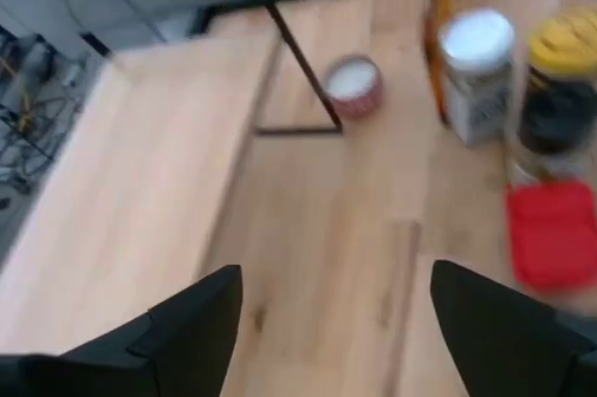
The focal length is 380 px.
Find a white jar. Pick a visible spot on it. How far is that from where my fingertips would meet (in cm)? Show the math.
Where the fingertips would meet: at (341, 283), depth: about 11.0 cm
White jar: at (477, 37), depth: about 26.4 cm
Ahead = object depth - fingertip depth = 26.4 - 11.0 = 15.4 cm
Right of the fingertips: about 10.9 cm
Down from the fingertips: about -14.4 cm
Distance = sqrt(ahead^2 + right^2 + down^2) = sqrt(15.4^2 + 10.9^2 + (-14.4)^2) = 23.7 cm
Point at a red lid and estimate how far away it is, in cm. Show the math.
Location: (556, 234)
Edge pixels: (550, 183), (562, 290)
Size in pixels = sqrt((562 - 550)^2 + (290 - 183)^2) = 108 px
True size: about 6.5 cm
Distance = focal length * true size / size in pixels = 380 * 6.5 / 108 = 22.9 cm
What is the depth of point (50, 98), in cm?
226.9
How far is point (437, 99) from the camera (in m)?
0.334
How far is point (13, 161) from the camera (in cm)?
214.2
